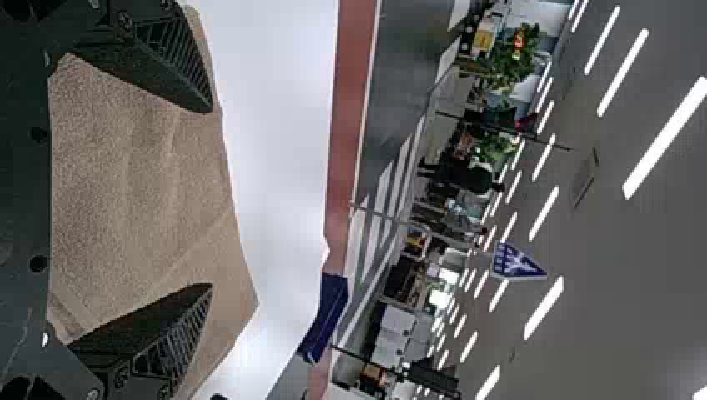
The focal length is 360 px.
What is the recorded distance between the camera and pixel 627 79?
190.82 inches

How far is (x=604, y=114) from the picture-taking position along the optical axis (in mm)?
5229

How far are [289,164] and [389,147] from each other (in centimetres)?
402.7

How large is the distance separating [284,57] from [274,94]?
4.2 cm

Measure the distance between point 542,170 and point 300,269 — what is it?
7691 millimetres

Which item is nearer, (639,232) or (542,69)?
(639,232)

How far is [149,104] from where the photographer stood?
0.808ft

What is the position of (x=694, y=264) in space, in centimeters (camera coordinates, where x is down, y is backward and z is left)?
(49.0, -266.0, -253.4)

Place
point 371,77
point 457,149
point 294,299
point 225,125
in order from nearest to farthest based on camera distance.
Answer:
point 225,125 → point 294,299 → point 371,77 → point 457,149

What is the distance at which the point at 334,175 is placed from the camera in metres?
3.368

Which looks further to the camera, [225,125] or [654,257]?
[654,257]

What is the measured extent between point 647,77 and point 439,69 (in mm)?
2790

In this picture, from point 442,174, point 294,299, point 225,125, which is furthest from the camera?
point 442,174

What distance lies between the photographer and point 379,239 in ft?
19.925

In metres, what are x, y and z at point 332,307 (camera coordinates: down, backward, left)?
(0.687, -2.271, 0.132)

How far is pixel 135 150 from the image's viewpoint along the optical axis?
0.250 metres

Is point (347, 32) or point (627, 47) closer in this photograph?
point (347, 32)

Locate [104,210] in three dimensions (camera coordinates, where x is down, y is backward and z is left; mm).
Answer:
(8, -242, 169)

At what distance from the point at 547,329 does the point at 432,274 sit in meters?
4.179

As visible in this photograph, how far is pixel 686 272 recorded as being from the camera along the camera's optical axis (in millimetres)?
2710

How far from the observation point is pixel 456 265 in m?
8.879

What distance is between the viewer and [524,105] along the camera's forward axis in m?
8.948

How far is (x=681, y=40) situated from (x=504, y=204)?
16.497 ft
